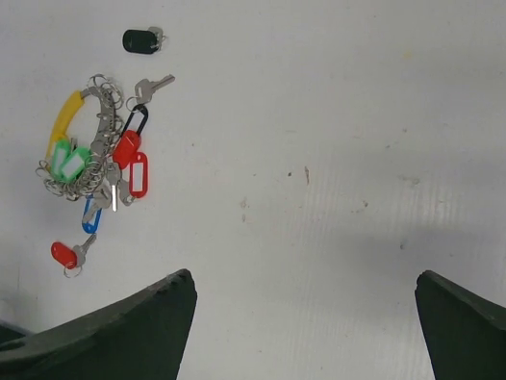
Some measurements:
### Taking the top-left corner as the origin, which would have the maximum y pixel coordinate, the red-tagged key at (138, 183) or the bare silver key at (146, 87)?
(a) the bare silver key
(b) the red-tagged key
b

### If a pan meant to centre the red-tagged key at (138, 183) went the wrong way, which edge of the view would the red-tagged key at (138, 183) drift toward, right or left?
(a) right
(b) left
b

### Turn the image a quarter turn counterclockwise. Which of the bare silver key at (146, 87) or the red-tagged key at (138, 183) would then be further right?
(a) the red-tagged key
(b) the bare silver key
a

